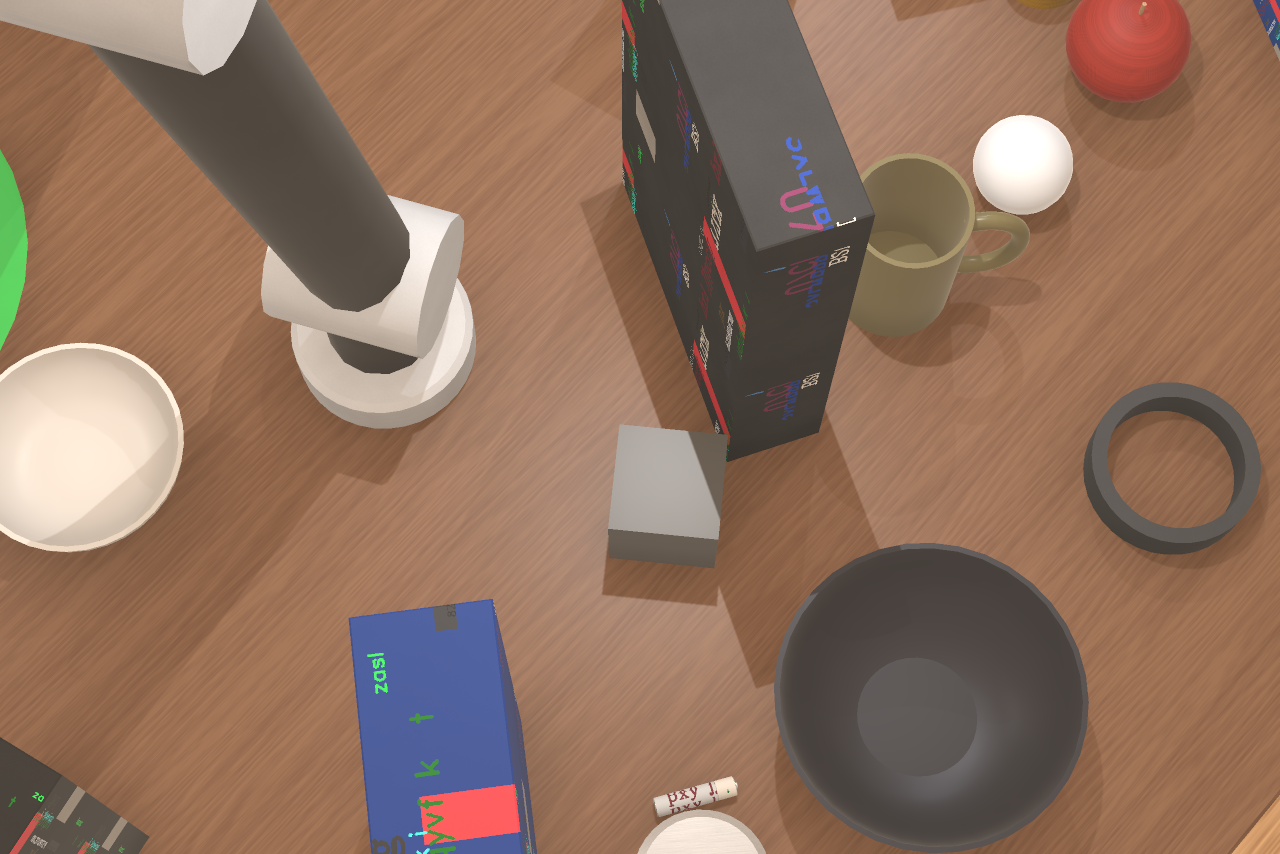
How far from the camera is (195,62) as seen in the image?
670 mm

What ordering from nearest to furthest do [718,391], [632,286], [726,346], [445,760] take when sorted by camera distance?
[445,760] < [726,346] < [718,391] < [632,286]

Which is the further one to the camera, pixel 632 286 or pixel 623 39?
pixel 632 286

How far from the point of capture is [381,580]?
47.99 inches

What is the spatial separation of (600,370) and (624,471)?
9.9 centimetres

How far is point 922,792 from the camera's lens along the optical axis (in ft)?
3.863

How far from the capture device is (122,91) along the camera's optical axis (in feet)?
4.309

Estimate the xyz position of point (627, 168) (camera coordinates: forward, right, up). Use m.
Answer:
(1.260, -0.007, 0.147)

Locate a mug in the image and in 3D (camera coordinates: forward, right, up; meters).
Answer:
(921, 232), at (1.272, 0.162, 0.112)

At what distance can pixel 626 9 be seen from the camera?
42.96 inches

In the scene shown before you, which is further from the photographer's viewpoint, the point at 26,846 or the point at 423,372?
the point at 423,372

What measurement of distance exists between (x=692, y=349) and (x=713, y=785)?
24.1 cm

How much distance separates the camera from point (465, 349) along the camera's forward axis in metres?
1.228

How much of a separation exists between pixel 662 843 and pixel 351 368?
332 millimetres

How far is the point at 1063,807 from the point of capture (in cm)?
118.1

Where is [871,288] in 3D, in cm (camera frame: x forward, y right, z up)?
(121.2, 12.7, 7.6)

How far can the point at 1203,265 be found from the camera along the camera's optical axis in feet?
4.206

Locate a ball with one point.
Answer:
(1023,164)

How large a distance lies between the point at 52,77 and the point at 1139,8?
636 mm
